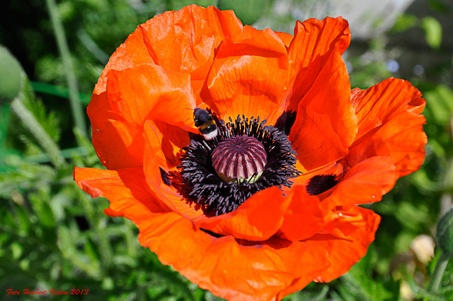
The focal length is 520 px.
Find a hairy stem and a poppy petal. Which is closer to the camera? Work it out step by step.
Hairy stem: at (38, 131), depth ≈ 23.9 cm
Poppy petal: at (177, 45), depth ≈ 19.7 cm
Compare the depths: 19.7 < 23.9
Answer: poppy petal
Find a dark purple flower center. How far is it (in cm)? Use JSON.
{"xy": [237, 163], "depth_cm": 20.1}
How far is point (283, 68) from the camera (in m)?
0.20
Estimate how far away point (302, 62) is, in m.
0.20
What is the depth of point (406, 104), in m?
0.18
